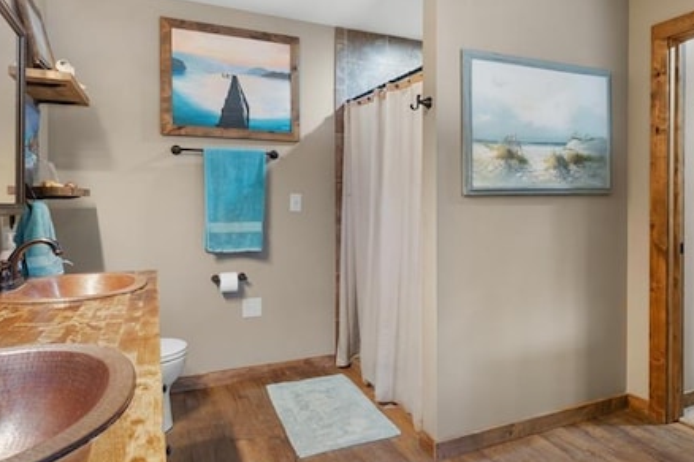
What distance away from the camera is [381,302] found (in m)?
2.58

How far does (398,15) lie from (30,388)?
263 cm

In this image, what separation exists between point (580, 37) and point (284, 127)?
1.70 m

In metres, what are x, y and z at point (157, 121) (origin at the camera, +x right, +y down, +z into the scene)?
(-1.05, -0.61, 2.63)

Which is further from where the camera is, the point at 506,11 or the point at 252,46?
the point at 252,46

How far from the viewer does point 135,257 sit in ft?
8.59

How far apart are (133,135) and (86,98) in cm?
38

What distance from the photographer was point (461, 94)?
202cm

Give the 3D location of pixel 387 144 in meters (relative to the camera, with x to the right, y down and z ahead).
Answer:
(0.22, -0.46, 2.50)

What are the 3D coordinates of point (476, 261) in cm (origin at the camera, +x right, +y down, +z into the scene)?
(58, 14, 212)

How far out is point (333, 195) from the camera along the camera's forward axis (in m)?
3.06

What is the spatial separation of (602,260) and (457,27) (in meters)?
1.40

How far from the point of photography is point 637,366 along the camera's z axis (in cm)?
246

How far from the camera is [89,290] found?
1.85m

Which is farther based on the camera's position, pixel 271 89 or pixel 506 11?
pixel 271 89

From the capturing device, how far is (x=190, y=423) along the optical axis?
2.38 m

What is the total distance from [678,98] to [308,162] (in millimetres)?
2031

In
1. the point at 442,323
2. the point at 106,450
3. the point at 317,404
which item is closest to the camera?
the point at 106,450

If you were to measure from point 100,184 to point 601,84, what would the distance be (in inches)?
104

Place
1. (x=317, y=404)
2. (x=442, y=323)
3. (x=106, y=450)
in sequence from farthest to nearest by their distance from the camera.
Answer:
(x=317, y=404) → (x=442, y=323) → (x=106, y=450)

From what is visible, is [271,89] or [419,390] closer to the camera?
[419,390]

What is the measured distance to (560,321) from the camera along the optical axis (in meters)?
2.33

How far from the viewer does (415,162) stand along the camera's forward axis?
2273 millimetres
